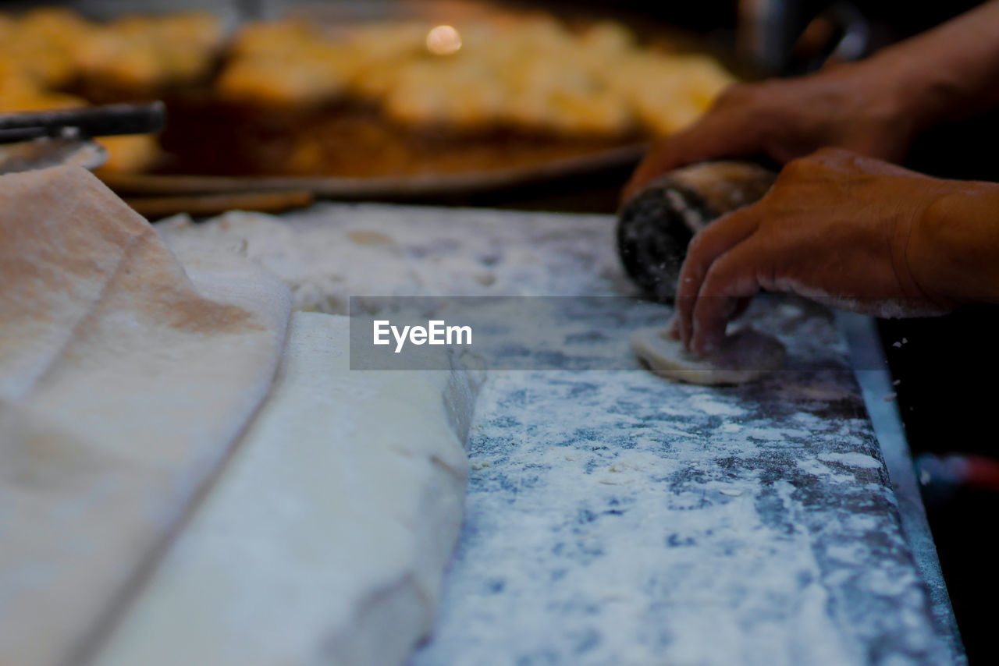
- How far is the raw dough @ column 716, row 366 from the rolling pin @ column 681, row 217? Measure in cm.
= 10.0
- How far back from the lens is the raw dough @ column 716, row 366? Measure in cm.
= 56.9
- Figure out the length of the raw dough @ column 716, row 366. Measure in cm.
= 8.6
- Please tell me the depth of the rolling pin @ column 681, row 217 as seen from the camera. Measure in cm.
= 61.5
